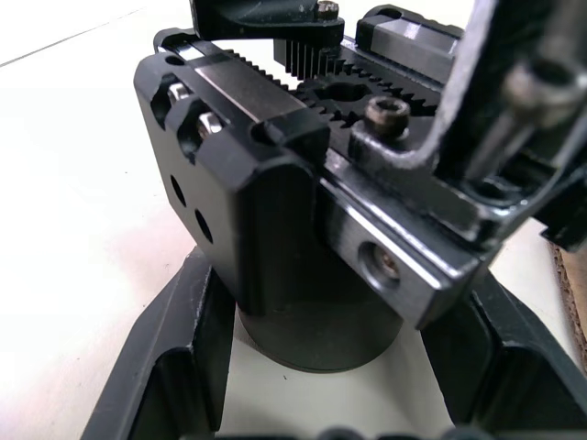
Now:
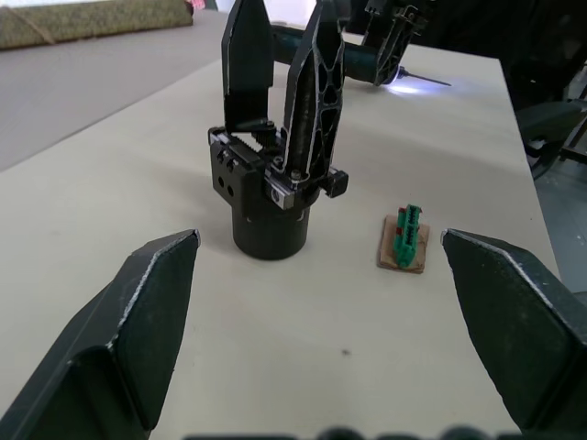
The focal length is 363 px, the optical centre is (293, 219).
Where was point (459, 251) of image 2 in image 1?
on the gripper
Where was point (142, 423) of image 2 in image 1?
on the gripper
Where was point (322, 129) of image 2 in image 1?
moved
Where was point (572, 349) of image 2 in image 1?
on the gripper
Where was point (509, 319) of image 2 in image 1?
on the gripper
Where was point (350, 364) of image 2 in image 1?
out of view
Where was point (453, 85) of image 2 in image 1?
out of view
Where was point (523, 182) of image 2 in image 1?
out of view
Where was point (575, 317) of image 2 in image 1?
on the gripper
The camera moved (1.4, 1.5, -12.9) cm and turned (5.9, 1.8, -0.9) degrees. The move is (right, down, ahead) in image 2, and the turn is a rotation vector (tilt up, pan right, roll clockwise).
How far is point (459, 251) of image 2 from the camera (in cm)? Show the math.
In image 1: it moves with the camera, so can't triangulate
Estimated depth: about 9.3 cm
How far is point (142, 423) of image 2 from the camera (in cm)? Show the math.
In image 1: it moves with the camera, so can't triangulate
Estimated depth: about 6.5 cm
